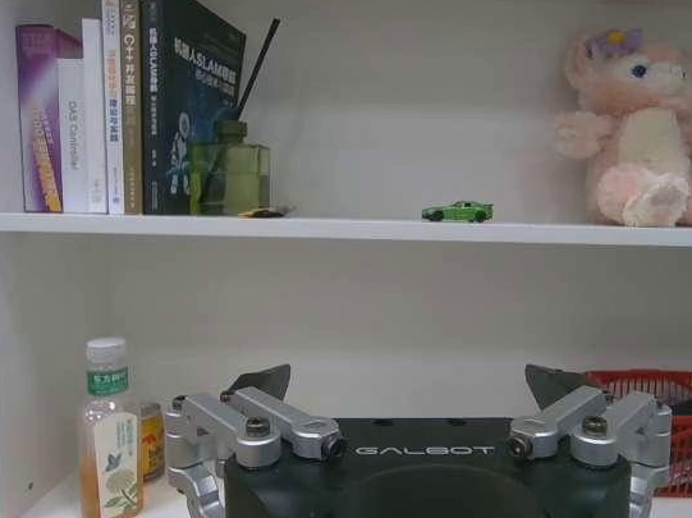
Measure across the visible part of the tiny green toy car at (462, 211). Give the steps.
Physical span: about 8.1 cm
Edge pixels: (422, 211), (493, 211)
Span in pixels = 493 - 422 = 71 px
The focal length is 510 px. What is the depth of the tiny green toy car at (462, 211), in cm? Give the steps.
Distance = focal length * physical span / span in pixels = 510 * 8.1 / 71 = 58.2 cm
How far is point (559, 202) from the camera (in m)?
0.761
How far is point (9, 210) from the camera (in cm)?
54.0
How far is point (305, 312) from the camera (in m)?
0.765
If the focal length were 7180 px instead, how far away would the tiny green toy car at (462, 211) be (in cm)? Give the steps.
Distance = focal length * physical span / span in pixels = 7180 * 8.1 / 71 = 819.1 cm
